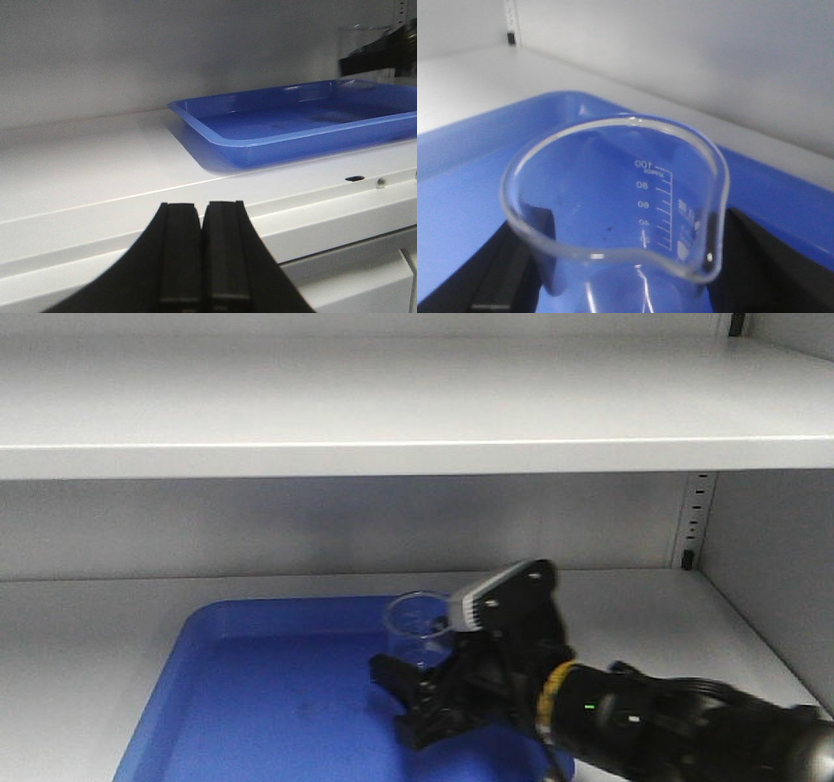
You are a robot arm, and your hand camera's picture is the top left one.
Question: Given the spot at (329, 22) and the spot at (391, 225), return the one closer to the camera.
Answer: I'd say the spot at (391, 225).

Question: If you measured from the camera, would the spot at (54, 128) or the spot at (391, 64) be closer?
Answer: The closer one is the spot at (391, 64).

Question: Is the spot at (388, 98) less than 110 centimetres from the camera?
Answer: yes

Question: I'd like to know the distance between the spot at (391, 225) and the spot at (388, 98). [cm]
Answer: Approximately 29.4 centimetres.

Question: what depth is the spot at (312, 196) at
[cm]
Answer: 24.8 centimetres from the camera.

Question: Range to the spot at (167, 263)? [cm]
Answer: About 8.0 centimetres.

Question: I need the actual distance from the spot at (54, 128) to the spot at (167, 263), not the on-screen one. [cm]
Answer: approx 51.4 centimetres

